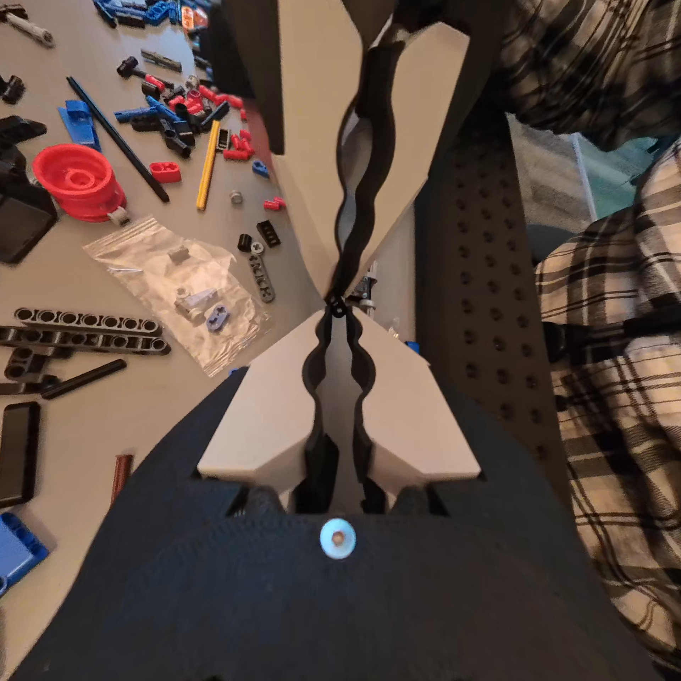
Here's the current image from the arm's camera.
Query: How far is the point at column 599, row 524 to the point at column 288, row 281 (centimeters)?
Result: Close to 24.7 cm.
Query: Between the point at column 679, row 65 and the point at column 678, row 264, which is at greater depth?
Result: Looks like the point at column 679, row 65.
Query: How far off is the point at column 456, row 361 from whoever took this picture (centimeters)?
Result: Its depth is about 17.4 cm.
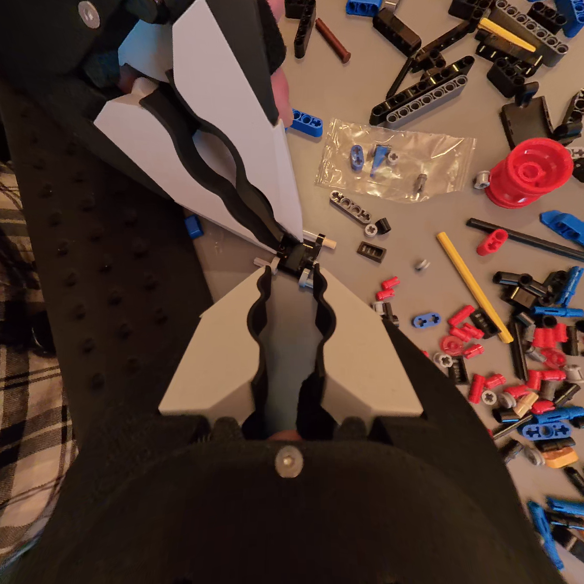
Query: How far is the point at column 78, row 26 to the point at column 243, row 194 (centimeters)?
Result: Close to 9.0 cm.
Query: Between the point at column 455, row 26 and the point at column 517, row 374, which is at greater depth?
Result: Looks like the point at column 455, row 26.
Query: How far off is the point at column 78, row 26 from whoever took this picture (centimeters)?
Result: Its depth is about 7.9 cm.
